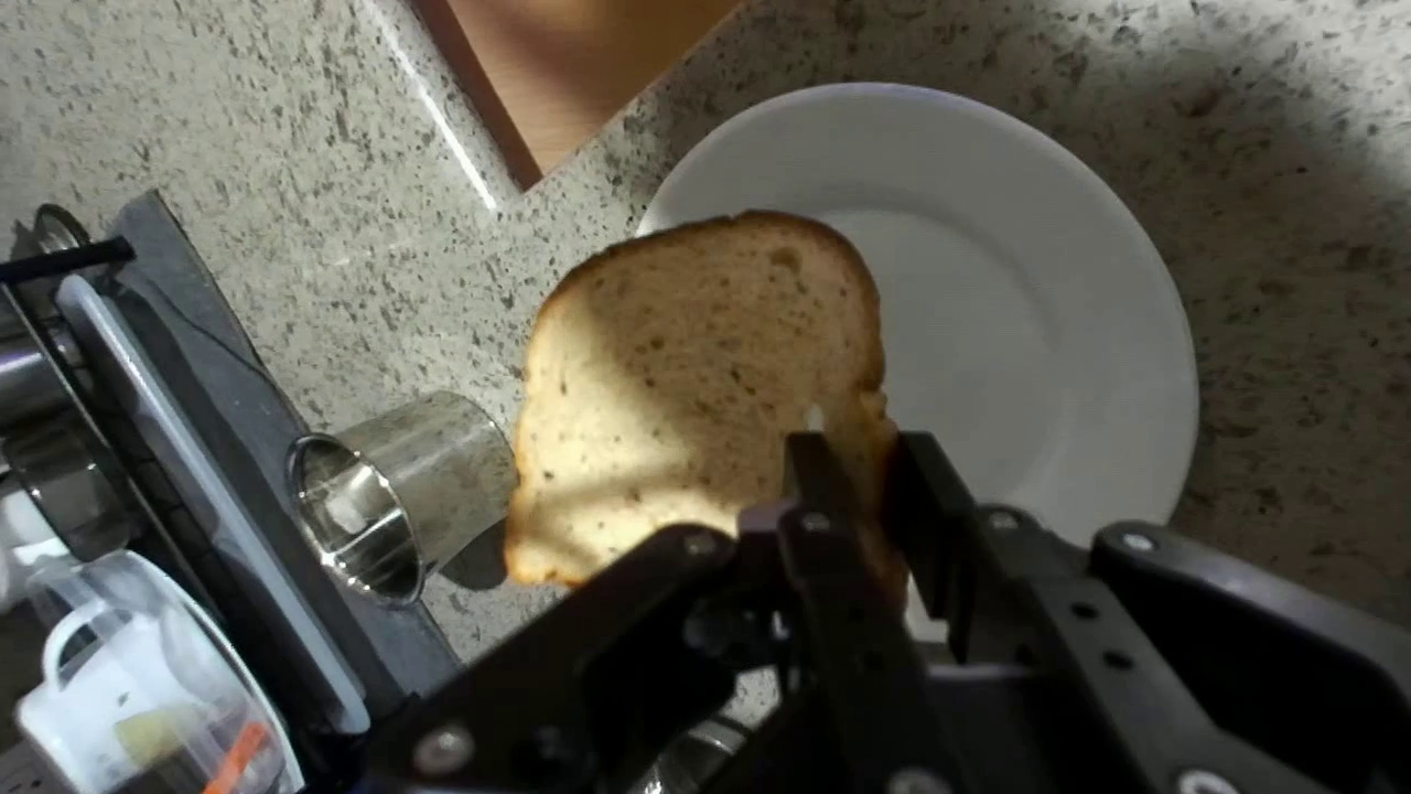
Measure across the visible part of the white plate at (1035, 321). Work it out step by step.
Real size ≈ 18.9 cm
Edge pixels: (749, 108), (1191, 457)
Apparent size = √((1191 - 749)² + (457 - 108)²) = 563 px
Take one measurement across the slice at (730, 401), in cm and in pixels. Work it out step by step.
Real size ≈ 8.1 cm
Edge pixels: (523, 392), (886, 409)
Apparent size = √((886 - 523)² + (409 - 392)²) = 363 px
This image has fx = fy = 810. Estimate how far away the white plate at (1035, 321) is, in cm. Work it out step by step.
Depth = focal length · real size / apparent size = 810 · 18.9 / 563 = 27.2 cm
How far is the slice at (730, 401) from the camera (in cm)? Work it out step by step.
Depth = focal length · real size / apparent size = 810 · 8.1 / 363 = 18.1 cm
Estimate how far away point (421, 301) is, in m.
0.44
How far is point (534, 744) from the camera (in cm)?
8.5
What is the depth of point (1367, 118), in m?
0.22
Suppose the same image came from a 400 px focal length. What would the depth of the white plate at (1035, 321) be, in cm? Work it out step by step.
Depth = focal length · real size / apparent size = 400 · 18.9 / 563 = 13.4 cm
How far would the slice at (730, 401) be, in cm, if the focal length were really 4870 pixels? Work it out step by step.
Depth = focal length · real size / apparent size = 4870 · 8.1 / 363 = 108.7 cm
